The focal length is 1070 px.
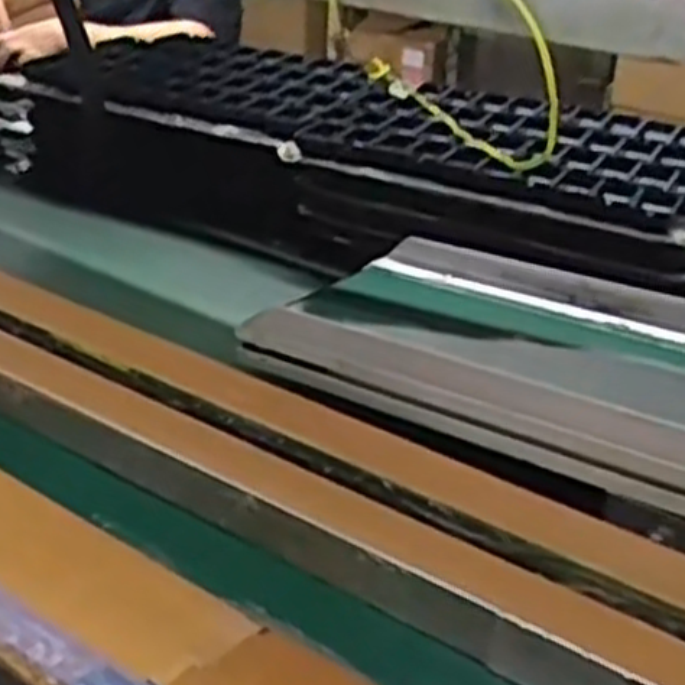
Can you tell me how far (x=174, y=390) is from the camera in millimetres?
948

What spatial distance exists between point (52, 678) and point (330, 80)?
3.178ft

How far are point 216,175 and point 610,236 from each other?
49.4cm

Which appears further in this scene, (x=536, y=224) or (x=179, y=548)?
(x=536, y=224)

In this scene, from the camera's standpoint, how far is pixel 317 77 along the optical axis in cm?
146.0

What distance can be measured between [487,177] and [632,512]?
0.468 m

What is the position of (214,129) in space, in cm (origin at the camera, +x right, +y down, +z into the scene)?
(-15.1, -24.9, 128.9)

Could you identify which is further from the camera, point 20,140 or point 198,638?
point 20,140

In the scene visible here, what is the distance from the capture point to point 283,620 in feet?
2.472

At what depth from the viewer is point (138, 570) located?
787 millimetres

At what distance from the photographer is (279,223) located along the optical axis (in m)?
1.286

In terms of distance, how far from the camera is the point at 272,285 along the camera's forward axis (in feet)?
4.163

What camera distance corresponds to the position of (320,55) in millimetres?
1537

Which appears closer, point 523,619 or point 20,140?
point 523,619

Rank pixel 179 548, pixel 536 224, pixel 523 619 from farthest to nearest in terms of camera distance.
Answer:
pixel 536 224 > pixel 179 548 > pixel 523 619

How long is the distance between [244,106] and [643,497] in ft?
2.460

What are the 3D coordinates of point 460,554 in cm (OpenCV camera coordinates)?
(8.3, 15.1, 74.9)

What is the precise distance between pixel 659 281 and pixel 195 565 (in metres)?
0.544

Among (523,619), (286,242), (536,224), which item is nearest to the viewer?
(523,619)

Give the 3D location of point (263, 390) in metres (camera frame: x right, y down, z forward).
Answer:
(-0.067, 0.042, 0.915)

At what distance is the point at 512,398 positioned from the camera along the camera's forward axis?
837 millimetres

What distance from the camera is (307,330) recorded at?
3.170 ft

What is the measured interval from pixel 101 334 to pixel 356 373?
0.243 m
